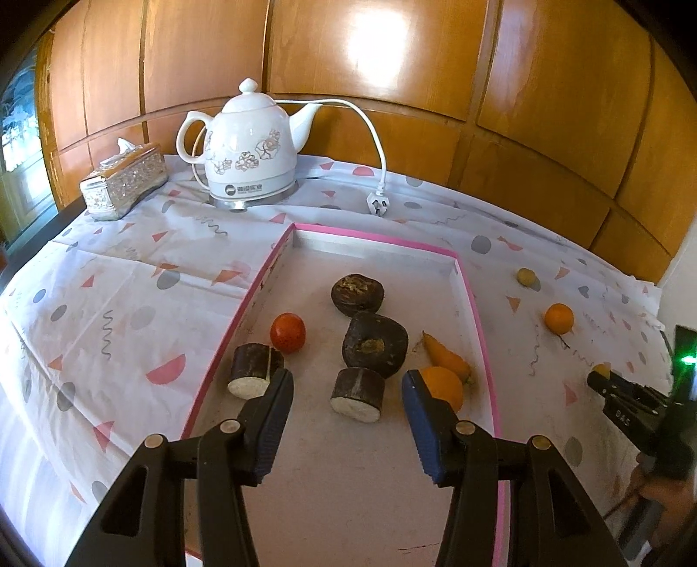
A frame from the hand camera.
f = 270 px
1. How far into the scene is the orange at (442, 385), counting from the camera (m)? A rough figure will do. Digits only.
0.15
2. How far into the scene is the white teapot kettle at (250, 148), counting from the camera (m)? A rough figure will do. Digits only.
0.30
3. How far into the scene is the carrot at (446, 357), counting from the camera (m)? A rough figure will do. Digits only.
0.19
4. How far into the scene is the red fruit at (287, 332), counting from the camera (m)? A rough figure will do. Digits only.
0.18
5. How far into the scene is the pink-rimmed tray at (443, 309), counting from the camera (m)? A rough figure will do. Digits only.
0.25
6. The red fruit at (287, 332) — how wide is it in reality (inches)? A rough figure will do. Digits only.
1
